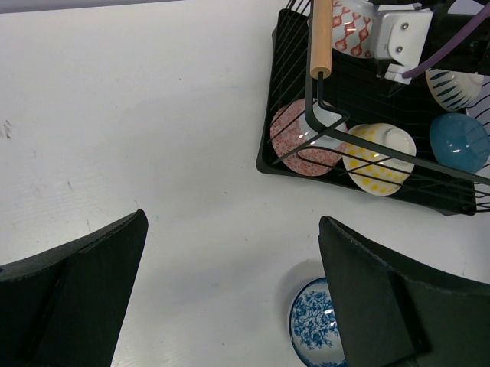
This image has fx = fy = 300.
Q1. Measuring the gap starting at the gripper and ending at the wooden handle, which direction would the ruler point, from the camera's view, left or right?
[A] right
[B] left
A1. A

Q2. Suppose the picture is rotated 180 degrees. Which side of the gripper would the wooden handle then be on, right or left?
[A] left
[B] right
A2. A

